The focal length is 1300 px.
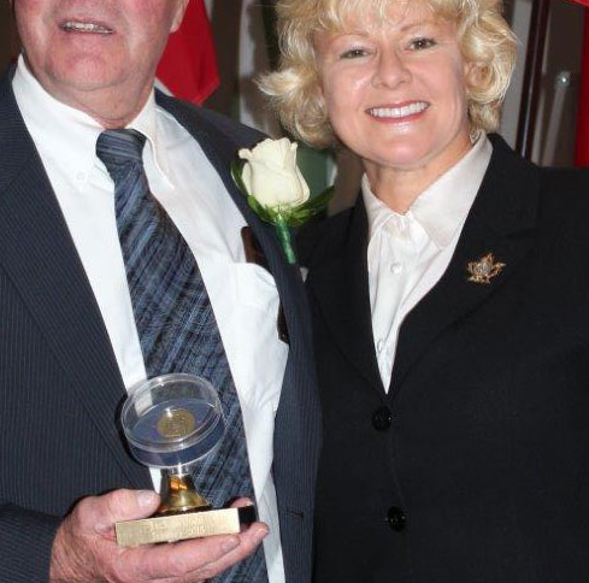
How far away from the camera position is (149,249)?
6.14 feet

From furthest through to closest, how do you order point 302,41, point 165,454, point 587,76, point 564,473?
point 587,76 → point 302,41 → point 564,473 → point 165,454

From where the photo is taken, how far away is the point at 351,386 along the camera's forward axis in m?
2.06

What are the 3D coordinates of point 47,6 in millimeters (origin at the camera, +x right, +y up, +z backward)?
(-385, 445, -2012)

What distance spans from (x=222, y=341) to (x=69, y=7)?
0.57 metres

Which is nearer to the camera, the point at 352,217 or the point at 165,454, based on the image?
the point at 165,454

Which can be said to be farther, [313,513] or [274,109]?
[274,109]

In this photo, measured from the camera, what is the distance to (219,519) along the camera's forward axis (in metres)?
1.51

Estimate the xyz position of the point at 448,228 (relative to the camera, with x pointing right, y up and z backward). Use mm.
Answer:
(252, 104, -2143)

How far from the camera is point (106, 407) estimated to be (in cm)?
172

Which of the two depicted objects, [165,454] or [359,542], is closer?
[165,454]

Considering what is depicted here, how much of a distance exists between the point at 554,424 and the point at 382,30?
72 cm

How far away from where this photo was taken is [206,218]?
7.04 feet

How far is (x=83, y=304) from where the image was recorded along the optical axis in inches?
69.1

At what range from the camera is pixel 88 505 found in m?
1.52

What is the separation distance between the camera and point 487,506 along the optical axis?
1936 millimetres

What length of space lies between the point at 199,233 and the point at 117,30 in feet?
1.13

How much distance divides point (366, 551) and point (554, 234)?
570 mm

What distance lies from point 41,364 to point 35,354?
0.05ft

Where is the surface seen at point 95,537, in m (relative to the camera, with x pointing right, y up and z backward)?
(-0.23, -0.29, -1.51)

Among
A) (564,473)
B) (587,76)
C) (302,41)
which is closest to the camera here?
(564,473)

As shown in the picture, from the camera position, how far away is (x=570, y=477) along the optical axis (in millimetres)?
1949

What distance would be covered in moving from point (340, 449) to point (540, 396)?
32 centimetres
